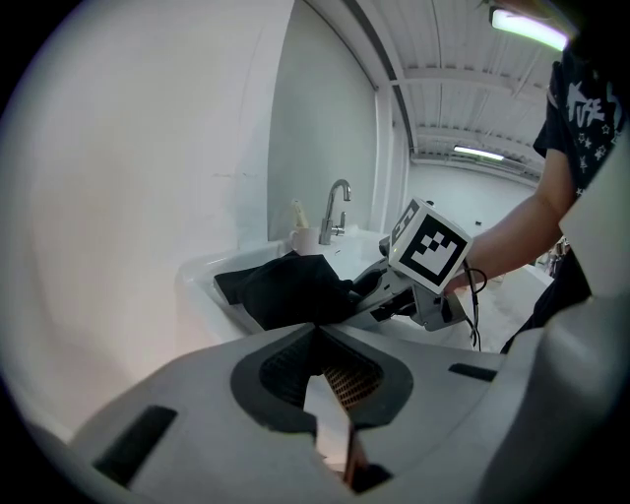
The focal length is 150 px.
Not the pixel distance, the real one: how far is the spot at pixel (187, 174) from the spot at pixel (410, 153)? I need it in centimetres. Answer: Just about 531.5 cm.
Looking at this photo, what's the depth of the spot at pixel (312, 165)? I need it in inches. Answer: It's about 25.1 in away.
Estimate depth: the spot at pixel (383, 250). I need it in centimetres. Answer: Looks like 19.3 cm.
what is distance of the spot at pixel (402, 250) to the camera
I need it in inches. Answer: It's 5.1 in away.
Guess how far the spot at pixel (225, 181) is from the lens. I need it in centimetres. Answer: Looks like 30.4 cm.
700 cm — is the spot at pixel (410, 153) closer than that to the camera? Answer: Yep
